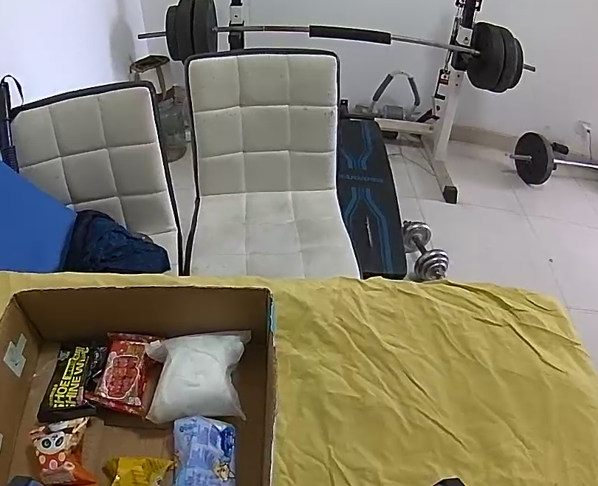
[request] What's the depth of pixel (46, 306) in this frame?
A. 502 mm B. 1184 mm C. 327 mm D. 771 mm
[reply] A.
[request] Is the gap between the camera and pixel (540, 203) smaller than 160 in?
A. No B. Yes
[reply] B.
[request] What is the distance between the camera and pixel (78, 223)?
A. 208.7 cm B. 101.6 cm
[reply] B.
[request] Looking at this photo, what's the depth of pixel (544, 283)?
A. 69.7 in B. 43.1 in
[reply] A.
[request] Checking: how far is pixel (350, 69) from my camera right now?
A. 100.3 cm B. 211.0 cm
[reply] B.
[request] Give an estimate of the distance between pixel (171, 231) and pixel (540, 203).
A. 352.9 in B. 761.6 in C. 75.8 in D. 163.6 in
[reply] C.
